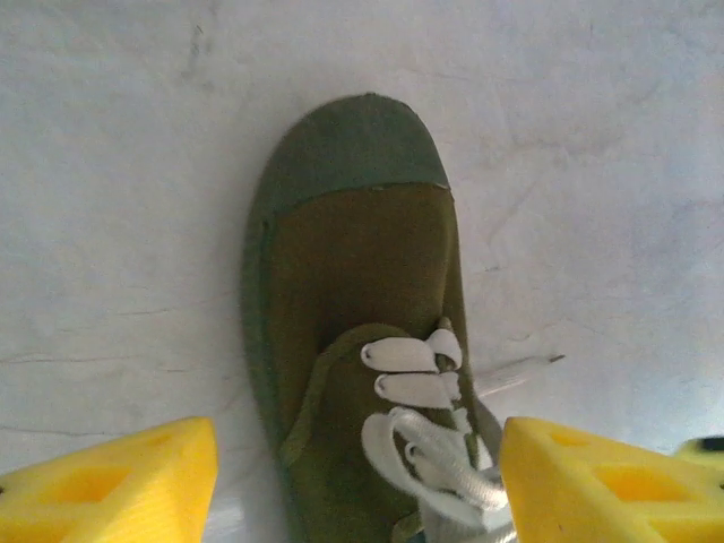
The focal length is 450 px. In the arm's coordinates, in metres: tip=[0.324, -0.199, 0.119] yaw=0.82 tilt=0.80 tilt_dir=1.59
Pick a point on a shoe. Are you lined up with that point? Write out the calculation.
Shoe: pixel (376, 421)
Going straight down, the gripper lands at: (208, 380)
Gap right in the picture ≈ 0.029 m
Gap up in the picture ≈ -0.007 m
Picture right, in the arm's axes = (cos(yaw), sin(yaw)) = (cos(0.82), sin(0.82)) = (0.682, 0.731)
Picture up, in the arm's axes = (-sin(yaw), cos(yaw)) = (-0.731, 0.682)
Move = gap right × picture right + gap up × picture up = 0.029 × (0.682, 0.731) + (-0.007) × (-0.731, 0.682) = (0.025, 0.016) m
Target = tip + move = (0.324, -0.199) + (0.025, 0.016) = (0.349, -0.183) m
Length of the move = √(0.025² + 0.016²) = 0.030 m
Lined up (within 0.02 m)? 0.030 ≥ 0.02, so no
